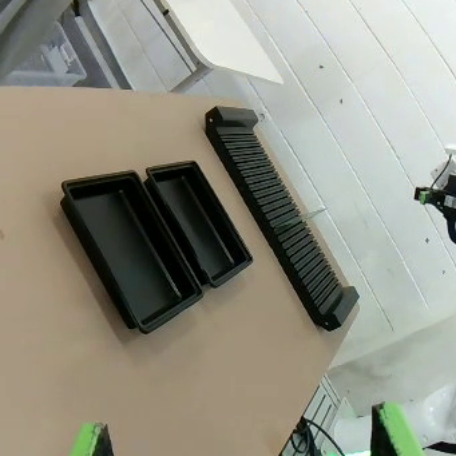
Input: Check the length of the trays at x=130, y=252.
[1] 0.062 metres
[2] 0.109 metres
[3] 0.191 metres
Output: 3
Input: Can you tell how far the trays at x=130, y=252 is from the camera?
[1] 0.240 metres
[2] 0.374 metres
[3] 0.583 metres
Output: 3
